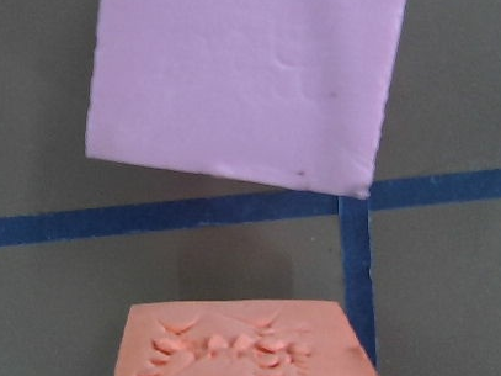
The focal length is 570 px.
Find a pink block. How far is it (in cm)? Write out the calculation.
Location: (254, 1)
Edges: (99, 9), (394, 55)
Apparent span = sqrt((394 - 99)**2 + (55 - 9)**2) = 299 px
Actual span ~ 6.1 cm
Depth = focal length * actual span / apparent span = 570 * 6.1 / 299 = 11.6 cm
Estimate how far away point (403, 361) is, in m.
0.192
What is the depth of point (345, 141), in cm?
12.0
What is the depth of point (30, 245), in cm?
18.4
